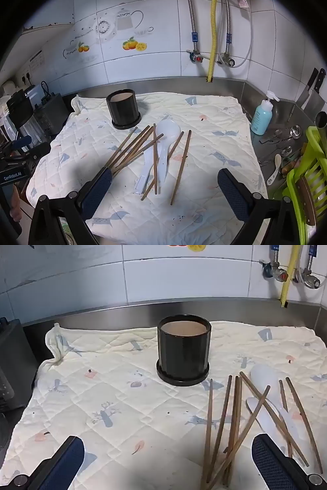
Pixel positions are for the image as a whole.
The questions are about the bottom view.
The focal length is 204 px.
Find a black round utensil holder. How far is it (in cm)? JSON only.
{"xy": [183, 349], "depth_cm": 35.5}
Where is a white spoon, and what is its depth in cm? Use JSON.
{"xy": [265, 377], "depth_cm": 41.3}
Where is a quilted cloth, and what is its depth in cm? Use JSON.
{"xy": [114, 412], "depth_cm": 35.3}
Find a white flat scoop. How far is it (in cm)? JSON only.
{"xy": [266, 417], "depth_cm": 31.9}
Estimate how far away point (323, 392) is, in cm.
36.4
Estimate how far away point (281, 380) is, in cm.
39.8
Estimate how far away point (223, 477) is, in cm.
25.3
